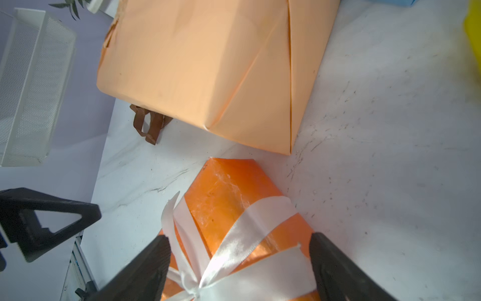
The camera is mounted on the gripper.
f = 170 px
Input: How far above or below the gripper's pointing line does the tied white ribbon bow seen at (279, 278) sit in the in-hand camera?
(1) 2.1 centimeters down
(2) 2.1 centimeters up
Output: (1)
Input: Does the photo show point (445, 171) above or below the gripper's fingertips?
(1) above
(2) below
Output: (1)
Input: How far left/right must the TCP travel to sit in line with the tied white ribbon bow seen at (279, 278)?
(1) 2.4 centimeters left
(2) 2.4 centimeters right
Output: (2)
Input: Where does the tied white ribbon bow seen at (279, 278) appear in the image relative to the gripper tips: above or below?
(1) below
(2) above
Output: (1)
